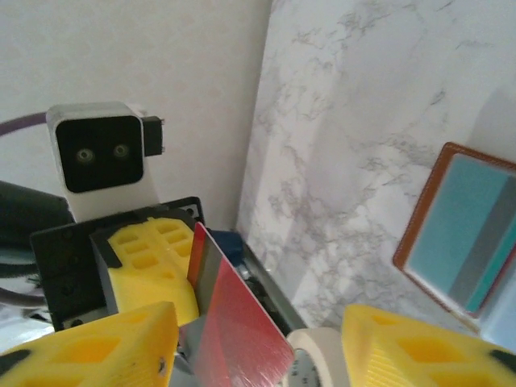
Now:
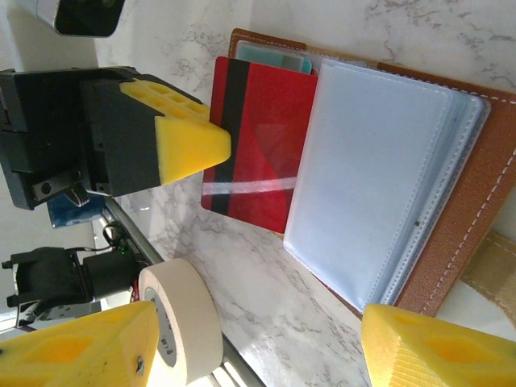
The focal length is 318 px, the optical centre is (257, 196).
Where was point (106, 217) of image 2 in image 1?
[241, 271]
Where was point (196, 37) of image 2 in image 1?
[395, 143]
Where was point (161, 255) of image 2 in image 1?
[305, 320]
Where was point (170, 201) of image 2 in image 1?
[330, 273]
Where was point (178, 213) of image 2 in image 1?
[339, 285]
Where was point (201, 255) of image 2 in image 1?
hidden
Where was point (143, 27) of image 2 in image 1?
[333, 126]
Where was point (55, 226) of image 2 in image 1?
hidden
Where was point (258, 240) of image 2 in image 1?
hidden
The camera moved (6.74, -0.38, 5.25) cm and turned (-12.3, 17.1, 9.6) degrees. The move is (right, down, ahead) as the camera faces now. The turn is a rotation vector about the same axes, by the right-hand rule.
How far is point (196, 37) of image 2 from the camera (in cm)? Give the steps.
In image 1: (395, 143)
Lens distortion: small
Without the rotation = (395, 143) rotated by (12.3, -17.1, -9.6) degrees = (282, 61)
Disparity in x = 282 - 196 = 86 px
Pixels from centre = 282 - 257 = 25 px
Depth = (focal length · move right - pixels from centre · move ahead) / disparity = (318 · 6.74 - 25 · 5.25) / 86 = (2143.32 - 131.25) / 86 = 2012.07 / 86 = 23.4 cm
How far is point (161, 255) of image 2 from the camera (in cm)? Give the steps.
In image 1: (305, 320)
Lens distortion: small
Without the rotation = (305, 320) rotated by (12.3, -17.1, -9.6) degrees = (223, 244)
Disparity in x = 223 - 161 = 62 px
Pixels from centre = 223 - 257 = -34 px
Depth = (focal length · move right - pixels from centre · move ahead) / disparity = (318 · 6.74 - (-34) · 5.25) / 62 = (2143.32 - (-178.5)) / 62 = 2321.82 / 62 = 37.4 cm
